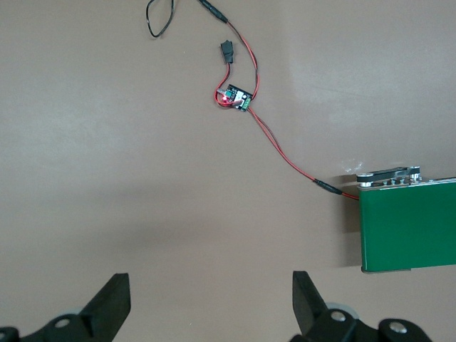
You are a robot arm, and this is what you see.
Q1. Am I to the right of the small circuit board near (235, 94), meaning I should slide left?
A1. nope

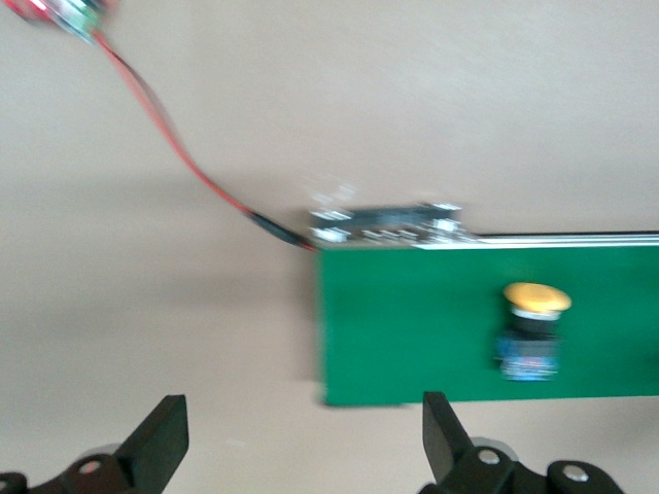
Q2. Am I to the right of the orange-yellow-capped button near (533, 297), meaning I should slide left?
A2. nope

